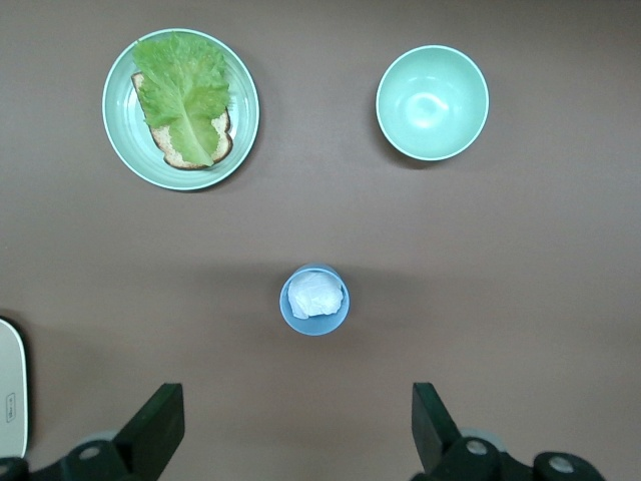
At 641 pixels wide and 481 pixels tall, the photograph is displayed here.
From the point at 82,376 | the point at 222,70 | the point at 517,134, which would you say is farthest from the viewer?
the point at 82,376

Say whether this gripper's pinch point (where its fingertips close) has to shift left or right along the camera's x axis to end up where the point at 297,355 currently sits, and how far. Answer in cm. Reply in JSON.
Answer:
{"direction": "left", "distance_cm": 2.6}

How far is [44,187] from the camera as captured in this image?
52.5cm

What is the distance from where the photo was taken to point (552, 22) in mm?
499

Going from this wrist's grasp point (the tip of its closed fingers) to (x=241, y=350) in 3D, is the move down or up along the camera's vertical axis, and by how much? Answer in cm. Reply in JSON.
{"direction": "down", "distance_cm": 8.8}

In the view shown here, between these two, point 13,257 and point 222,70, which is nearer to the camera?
point 222,70

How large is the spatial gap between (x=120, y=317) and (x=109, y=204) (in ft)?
0.520

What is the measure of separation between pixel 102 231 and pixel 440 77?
494mm

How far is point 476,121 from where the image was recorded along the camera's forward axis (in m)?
0.472

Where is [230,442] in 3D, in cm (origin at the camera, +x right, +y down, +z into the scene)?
(-13.8, 29.3, 57.2)

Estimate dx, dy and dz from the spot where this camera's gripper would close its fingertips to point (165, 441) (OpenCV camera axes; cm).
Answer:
(-4.4, 0.6, -3.1)

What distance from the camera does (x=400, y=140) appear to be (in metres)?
0.491

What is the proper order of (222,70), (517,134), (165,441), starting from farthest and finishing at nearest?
(517,134), (222,70), (165,441)

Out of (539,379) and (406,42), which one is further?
(539,379)

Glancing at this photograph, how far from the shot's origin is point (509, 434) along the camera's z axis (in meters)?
0.571

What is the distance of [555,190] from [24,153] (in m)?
0.722

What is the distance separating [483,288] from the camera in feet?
1.781

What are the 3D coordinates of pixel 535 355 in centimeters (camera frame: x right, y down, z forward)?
(30.5, 15.9, 55.5)

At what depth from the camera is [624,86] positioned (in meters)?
0.509

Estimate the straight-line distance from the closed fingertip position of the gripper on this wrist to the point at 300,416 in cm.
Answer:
44.5

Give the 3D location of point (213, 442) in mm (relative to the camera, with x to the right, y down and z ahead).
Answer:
(-163, 293, 572)

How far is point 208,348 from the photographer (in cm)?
55.4

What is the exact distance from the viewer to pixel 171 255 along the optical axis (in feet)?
1.761

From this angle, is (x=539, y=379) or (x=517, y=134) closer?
(x=517, y=134)

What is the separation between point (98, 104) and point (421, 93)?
425 mm

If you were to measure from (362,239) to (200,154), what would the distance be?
9.28 inches

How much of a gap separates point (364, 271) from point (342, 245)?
4.8cm
